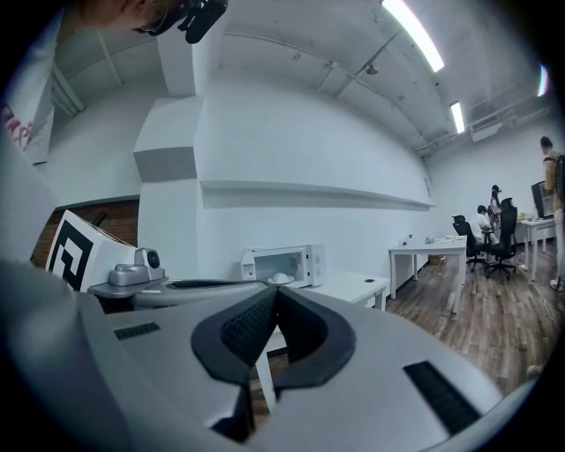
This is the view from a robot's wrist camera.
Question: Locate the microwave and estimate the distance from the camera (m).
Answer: (282, 264), 0.98 m

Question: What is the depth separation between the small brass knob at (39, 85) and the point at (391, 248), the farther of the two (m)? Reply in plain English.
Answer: I can't see the small brass knob here.

